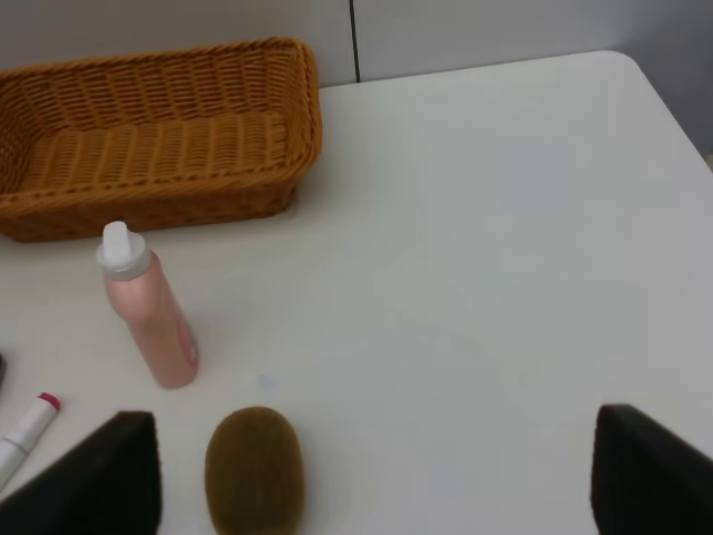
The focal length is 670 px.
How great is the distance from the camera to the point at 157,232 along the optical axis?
1.783ft

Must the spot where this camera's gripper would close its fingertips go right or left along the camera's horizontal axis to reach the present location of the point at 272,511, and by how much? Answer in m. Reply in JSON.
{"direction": "left", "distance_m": 0.047}

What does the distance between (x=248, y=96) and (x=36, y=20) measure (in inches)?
7.55

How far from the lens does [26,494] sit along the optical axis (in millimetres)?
89

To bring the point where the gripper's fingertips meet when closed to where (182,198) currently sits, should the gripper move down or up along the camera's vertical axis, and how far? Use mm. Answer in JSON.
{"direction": "up", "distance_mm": 84}

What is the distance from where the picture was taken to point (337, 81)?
664 mm

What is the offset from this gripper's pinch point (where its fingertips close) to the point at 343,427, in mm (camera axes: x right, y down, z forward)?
(-11, 66, 295)

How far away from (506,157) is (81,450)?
512 mm

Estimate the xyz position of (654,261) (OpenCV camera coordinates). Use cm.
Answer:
(21.3, -0.7, 48.1)

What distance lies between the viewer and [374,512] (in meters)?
0.379

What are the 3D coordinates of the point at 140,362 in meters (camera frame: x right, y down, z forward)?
(-0.146, 0.062, 0.461)

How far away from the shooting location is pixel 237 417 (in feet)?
1.287

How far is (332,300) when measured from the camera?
0.482 meters

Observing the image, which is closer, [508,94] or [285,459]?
[285,459]

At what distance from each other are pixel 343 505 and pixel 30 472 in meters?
0.195

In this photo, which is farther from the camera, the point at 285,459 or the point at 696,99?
the point at 696,99

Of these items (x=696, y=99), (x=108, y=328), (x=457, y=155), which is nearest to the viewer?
(x=108, y=328)

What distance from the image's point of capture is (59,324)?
48.9cm

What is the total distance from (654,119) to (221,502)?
47.2 centimetres

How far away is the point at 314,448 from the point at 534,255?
0.702 ft

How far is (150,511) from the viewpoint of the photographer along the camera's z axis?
11.5cm

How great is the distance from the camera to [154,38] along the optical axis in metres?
0.615

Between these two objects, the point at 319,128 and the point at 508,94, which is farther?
the point at 508,94

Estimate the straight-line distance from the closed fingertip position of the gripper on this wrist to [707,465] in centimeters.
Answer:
5.2

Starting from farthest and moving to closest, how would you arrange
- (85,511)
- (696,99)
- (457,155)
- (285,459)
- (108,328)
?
(696,99)
(457,155)
(108,328)
(285,459)
(85,511)

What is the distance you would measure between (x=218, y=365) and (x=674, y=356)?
0.969 ft

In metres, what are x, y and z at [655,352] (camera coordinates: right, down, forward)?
(0.192, 0.052, 0.431)
